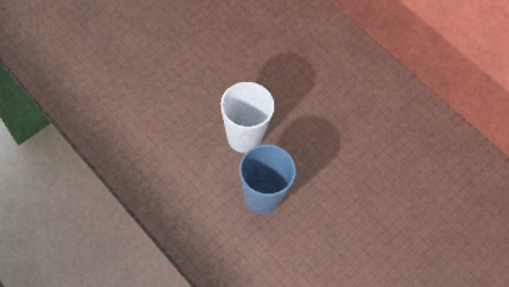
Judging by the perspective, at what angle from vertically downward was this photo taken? 27°
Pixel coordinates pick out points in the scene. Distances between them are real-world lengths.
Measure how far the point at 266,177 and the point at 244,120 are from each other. 11 centimetres
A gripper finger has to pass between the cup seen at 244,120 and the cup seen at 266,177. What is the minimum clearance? 3 centimetres
